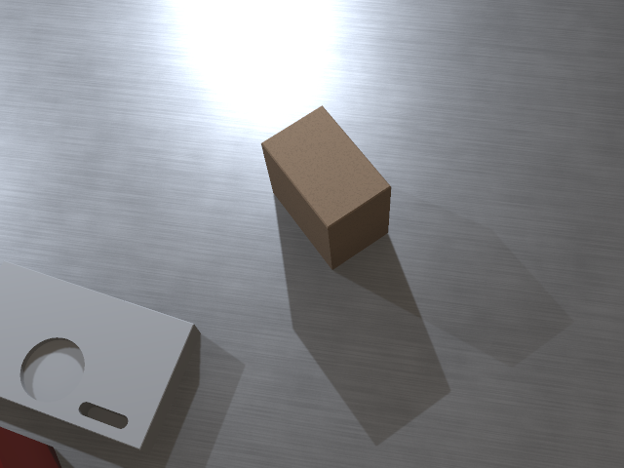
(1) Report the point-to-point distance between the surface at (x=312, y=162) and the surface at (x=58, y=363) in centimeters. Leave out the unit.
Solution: 20
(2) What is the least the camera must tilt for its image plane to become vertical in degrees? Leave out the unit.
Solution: 66
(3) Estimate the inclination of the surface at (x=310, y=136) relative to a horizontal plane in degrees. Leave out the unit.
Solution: 0
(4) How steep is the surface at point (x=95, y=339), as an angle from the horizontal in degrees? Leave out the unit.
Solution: 0
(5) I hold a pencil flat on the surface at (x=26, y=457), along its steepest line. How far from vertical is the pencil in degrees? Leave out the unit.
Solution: 0
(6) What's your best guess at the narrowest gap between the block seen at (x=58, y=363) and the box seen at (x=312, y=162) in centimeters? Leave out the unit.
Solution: 9
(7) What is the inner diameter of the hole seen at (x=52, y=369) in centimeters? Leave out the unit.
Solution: 4
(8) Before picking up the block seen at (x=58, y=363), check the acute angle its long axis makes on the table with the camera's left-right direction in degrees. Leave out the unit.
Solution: 20
